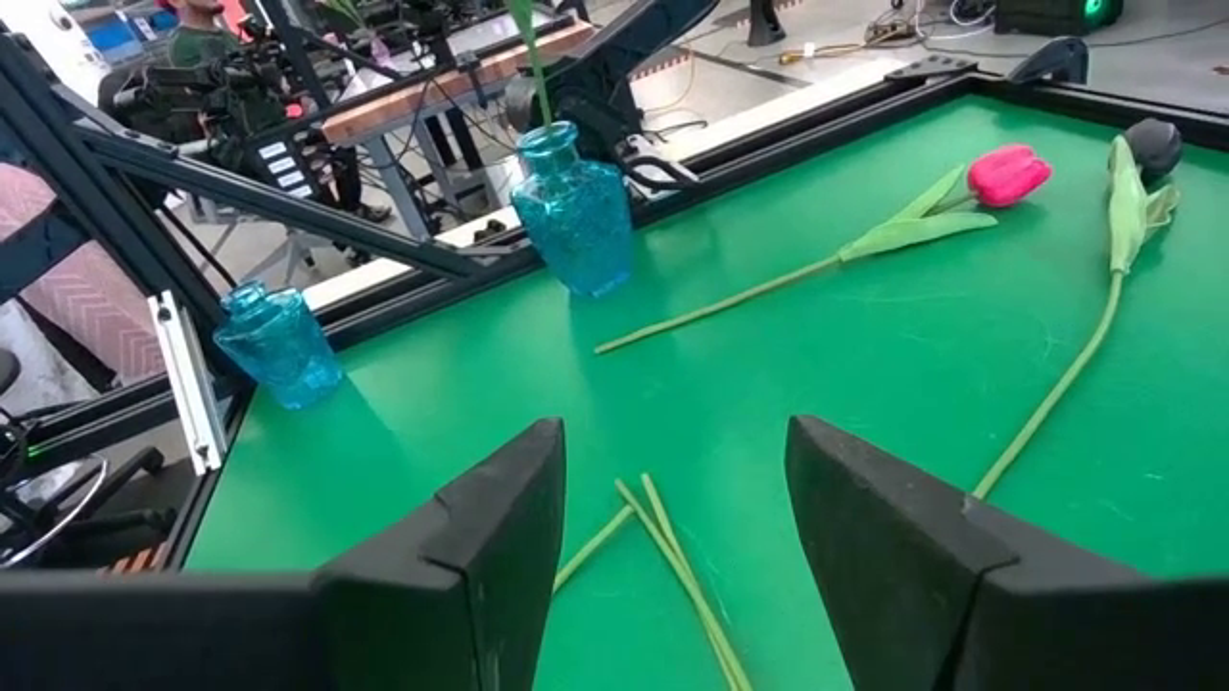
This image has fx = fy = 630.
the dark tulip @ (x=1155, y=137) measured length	38 mm.
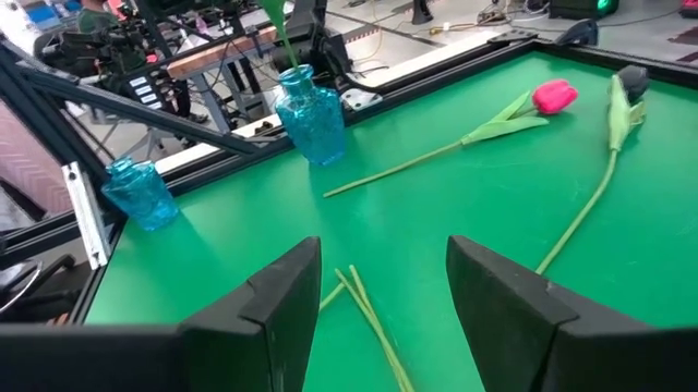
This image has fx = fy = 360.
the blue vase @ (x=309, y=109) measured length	133 mm.
